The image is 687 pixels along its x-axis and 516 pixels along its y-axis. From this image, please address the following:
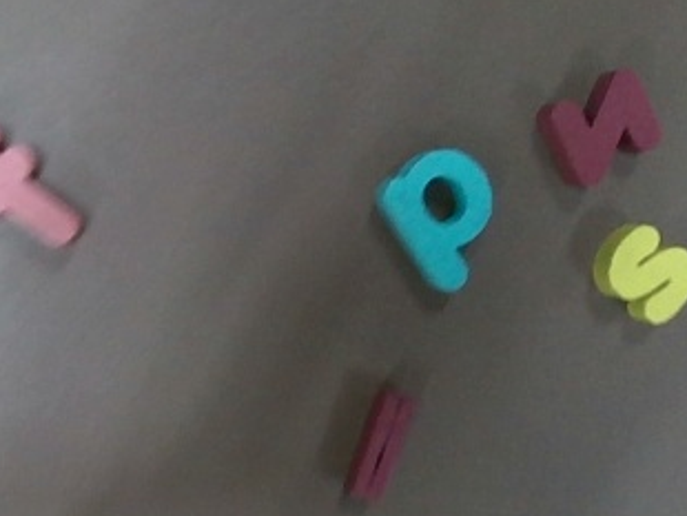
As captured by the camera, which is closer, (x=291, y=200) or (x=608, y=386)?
(x=291, y=200)

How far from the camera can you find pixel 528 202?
0.749 ft

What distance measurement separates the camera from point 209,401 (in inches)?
8.20

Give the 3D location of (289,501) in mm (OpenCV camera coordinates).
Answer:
(-14, 62, 214)

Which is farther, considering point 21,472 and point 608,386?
point 608,386

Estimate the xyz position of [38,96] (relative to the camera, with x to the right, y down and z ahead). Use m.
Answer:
(-0.071, -0.038, 0.196)

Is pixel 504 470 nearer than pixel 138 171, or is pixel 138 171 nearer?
pixel 138 171

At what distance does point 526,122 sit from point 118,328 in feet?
0.372

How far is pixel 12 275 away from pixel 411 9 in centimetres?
11.5

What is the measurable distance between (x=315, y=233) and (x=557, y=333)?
0.226 ft

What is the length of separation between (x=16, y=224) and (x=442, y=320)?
10.8cm

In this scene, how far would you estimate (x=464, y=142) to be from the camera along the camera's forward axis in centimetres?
22.4

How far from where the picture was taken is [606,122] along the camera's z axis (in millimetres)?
226

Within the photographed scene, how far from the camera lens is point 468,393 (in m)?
0.226

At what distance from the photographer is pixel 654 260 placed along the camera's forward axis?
0.757ft

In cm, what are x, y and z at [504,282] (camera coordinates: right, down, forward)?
(4.0, 0.7, 22.7)

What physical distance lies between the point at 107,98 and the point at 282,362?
0.076m

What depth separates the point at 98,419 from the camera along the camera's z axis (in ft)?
0.660

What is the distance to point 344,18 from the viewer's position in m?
0.215

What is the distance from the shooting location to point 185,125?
8.08 inches

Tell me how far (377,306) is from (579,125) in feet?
0.215
